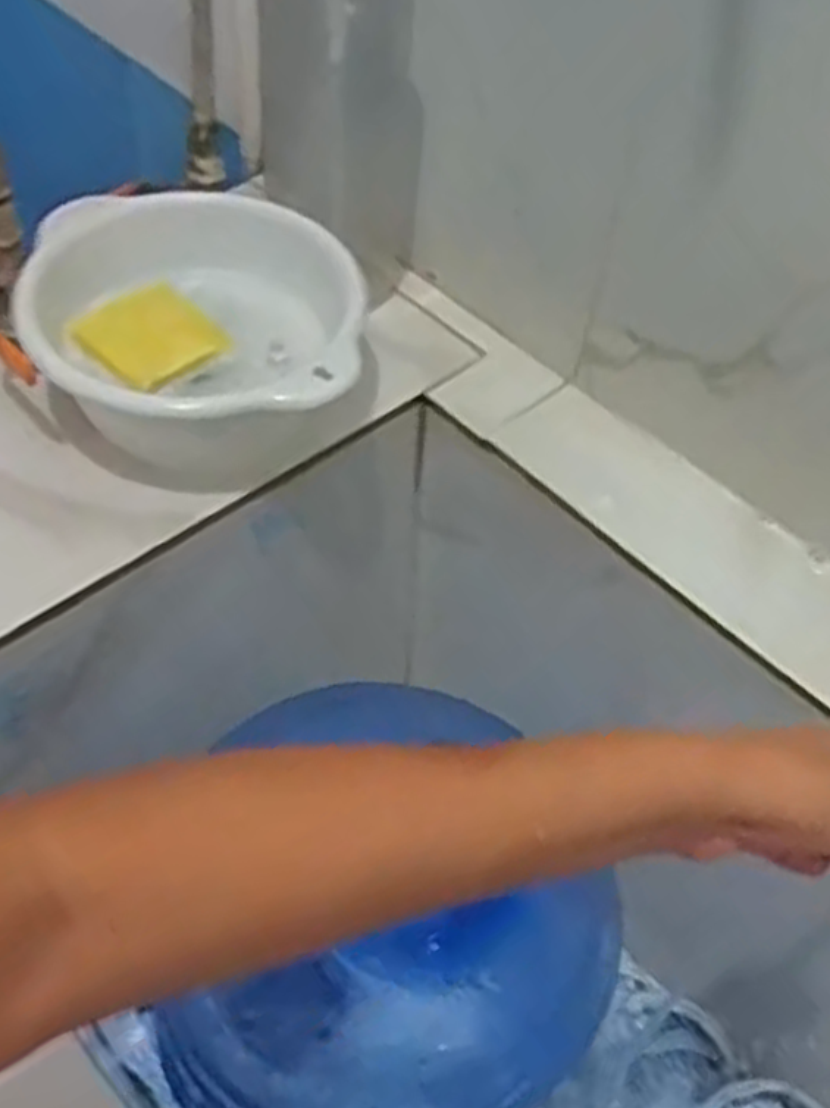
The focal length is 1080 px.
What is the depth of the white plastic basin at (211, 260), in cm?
67.6
